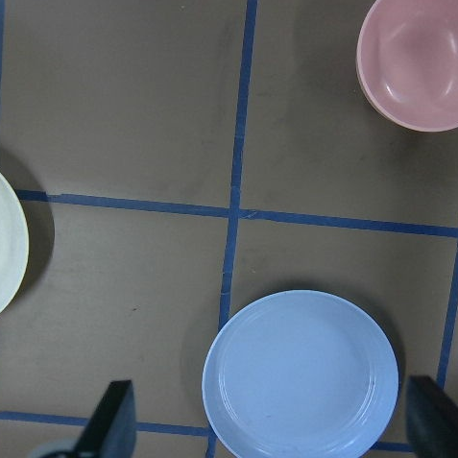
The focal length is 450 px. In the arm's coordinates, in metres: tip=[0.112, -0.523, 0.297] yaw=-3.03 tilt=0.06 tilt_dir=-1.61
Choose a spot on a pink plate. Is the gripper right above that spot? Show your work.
Pink plate: at (434, 55)
Going straight down, the gripper lands at: (244, 267)
Offset right in the image ~ 0.187 m
Offset up in the image ~ 0.206 m
Image right, in the arm's axes = (cos(yaw), sin(yaw)) = (cos(-3.03), sin(-3.03)) = (-0.994, -0.111)
Image up, in the arm's axes = (-sin(yaw), cos(yaw)) = (0.111, -0.994)
Move = offset right * image right + offset up * image up = 0.187 * (-0.994, -0.111) + 0.206 * (0.111, -0.994) = (-0.163, -0.226) m
Target = tip + move = (0.112, -0.523) + (-0.163, -0.226) = (-0.051, -0.749) m
Length of the move = sqrt((-0.163)**2 + (-0.226)**2) = 0.279 m
Lined up (within 0.02 m)? 0.279 >= 0.02, so no
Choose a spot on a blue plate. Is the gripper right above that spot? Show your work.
Blue plate: at (301, 373)
Going straight down, the gripper lands at: (244, 267)
Offset right in the image ~ 0.060 m
Offset up in the image ~ -0.115 m
Image right, in the arm's axes = (cos(yaw), sin(yaw)) = (cos(-3.03), sin(-3.03)) = (-0.994, -0.111)
Image up, in the arm's axes = (-sin(yaw), cos(yaw)) = (0.111, -0.994)
Move = offset right * image right + offset up * image up = 0.060 * (-0.994, -0.111) + (-0.115) * (0.111, -0.994) = (-0.072, 0.108) m
Target = tip + move = (0.112, -0.523) + (-0.072, 0.108) = (0.040, -0.415) m
Length of the move = sqrt((-0.072)**2 + 0.108**2) = 0.130 m
Lined up (within 0.02 m)? 0.130 >= 0.02, so no
